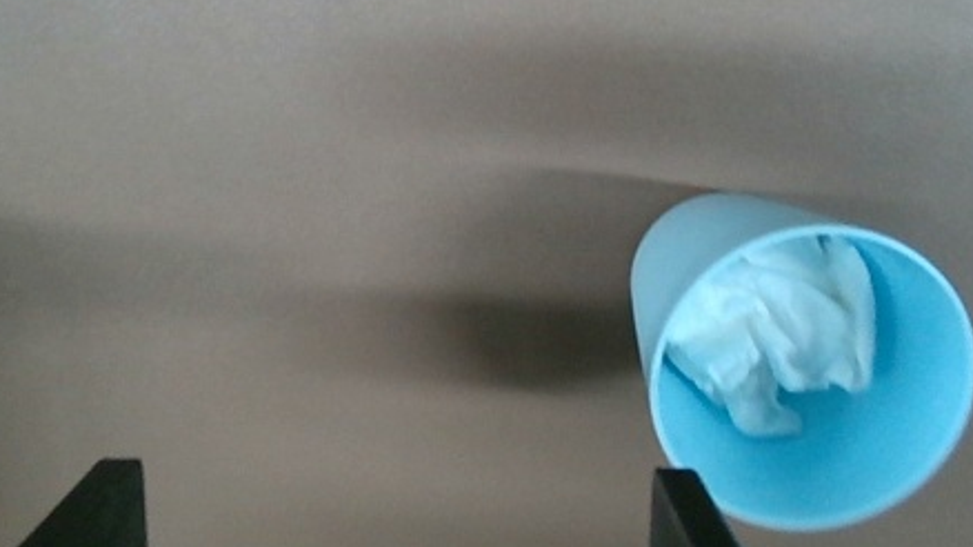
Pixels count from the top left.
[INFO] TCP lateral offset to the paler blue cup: 12.0cm to the right.
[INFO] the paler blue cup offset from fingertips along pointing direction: 6.1cm.
